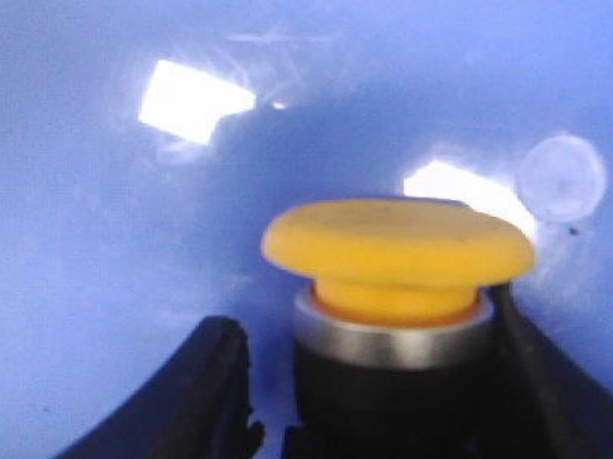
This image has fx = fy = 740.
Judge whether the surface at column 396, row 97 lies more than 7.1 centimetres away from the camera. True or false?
true
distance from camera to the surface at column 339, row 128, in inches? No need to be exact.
5
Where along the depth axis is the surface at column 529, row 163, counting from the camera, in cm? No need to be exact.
13
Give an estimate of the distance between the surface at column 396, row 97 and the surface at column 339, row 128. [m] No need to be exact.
0.01
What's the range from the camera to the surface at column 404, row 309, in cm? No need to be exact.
10
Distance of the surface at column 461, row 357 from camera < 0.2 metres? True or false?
true
